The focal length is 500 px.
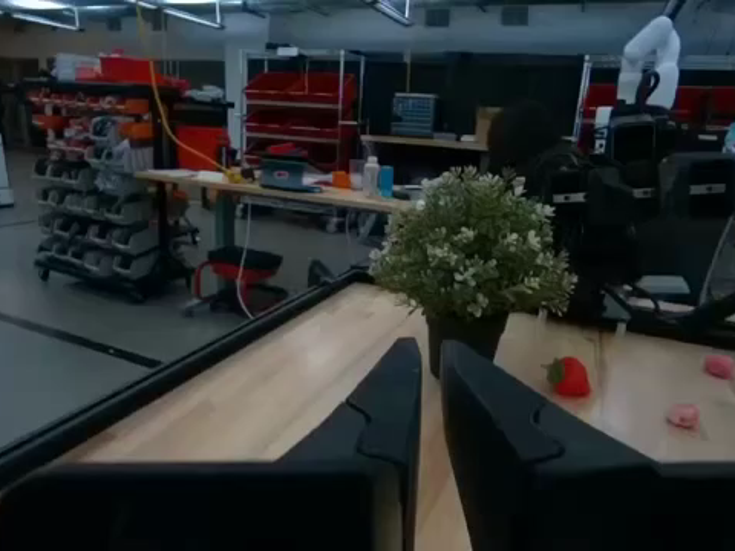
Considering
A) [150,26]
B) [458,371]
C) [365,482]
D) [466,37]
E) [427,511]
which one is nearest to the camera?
[365,482]

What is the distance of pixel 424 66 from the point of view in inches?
199.06

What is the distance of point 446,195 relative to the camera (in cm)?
49.8

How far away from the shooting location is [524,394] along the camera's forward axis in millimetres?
76

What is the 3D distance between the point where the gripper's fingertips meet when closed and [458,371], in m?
0.021

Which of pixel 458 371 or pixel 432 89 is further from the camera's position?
pixel 432 89

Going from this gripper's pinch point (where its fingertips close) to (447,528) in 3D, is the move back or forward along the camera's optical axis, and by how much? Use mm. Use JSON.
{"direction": "forward", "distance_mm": 220}

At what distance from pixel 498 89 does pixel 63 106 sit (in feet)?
12.163

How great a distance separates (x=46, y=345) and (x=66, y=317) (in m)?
0.360

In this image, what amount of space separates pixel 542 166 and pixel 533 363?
0.233 meters

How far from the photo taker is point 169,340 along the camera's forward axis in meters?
2.690

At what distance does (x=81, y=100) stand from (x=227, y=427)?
135.17 inches

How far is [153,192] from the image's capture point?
3.275 meters

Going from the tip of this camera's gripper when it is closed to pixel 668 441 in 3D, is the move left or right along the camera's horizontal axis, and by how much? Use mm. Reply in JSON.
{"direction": "right", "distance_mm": 261}

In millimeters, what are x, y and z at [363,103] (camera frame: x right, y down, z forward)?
(-38, -1838, 5311)

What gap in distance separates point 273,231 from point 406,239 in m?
4.429

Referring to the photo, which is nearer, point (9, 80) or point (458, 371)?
point (458, 371)

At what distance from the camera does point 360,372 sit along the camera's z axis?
0.541 meters

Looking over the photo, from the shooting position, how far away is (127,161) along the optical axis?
9.986 feet

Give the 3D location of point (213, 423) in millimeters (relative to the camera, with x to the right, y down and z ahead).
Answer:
(-134, 129, 435)

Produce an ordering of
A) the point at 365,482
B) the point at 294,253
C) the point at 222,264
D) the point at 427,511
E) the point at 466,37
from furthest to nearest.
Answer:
the point at 466,37 → the point at 294,253 → the point at 222,264 → the point at 427,511 → the point at 365,482

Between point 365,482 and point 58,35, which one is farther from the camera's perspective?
point 58,35

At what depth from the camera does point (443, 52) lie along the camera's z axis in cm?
498.2

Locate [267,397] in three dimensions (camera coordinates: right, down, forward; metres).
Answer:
(-0.097, 0.118, 0.482)

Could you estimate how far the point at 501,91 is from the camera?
4.858 meters

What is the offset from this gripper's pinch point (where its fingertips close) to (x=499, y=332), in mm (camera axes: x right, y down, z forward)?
(125, 40, 406)

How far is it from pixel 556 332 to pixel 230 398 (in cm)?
45.0
